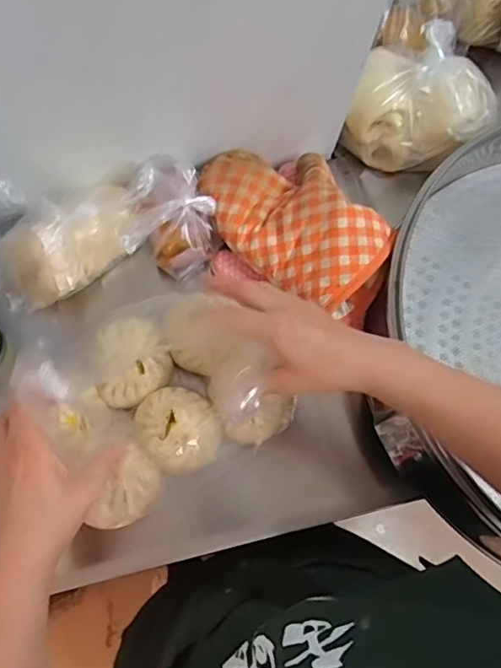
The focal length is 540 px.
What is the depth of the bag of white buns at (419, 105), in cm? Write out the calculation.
Edge pixels: (343, 147), (473, 62)
True span ≈ 17.9 cm
Span in the image = sqrt((473 - 343)^2 + (147 - 62)^2) = 155 px
Depth = focal length * true span / span in the image = 540 * 17.9 / 155 = 62.4 cm
